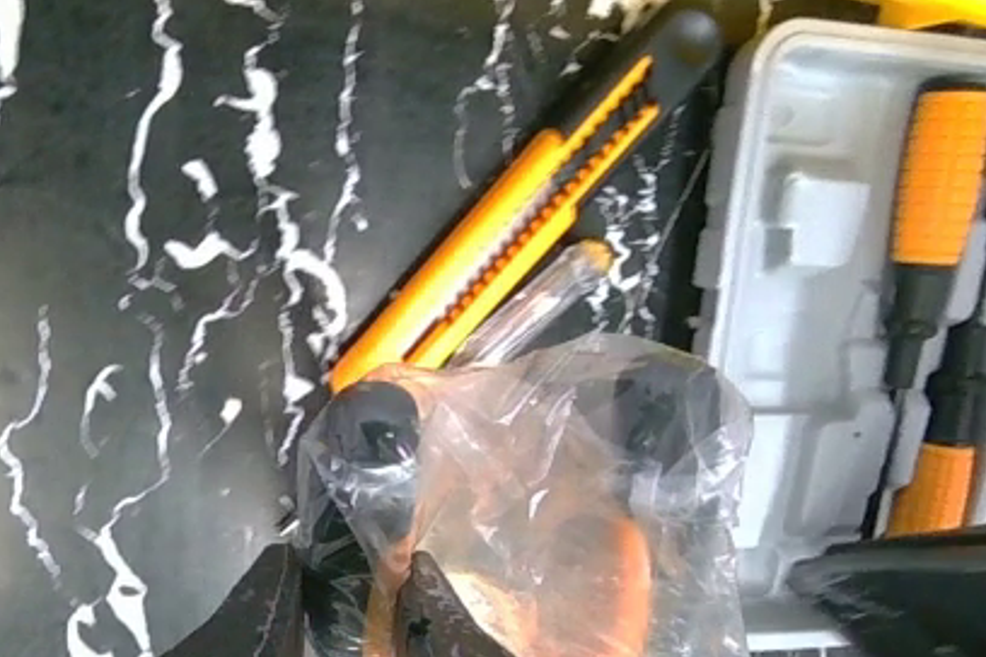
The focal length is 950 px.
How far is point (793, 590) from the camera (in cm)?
31.4
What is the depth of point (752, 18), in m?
0.29
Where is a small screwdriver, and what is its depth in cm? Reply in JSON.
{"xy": [946, 138], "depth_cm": 29.0}
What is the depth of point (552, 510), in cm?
15.6
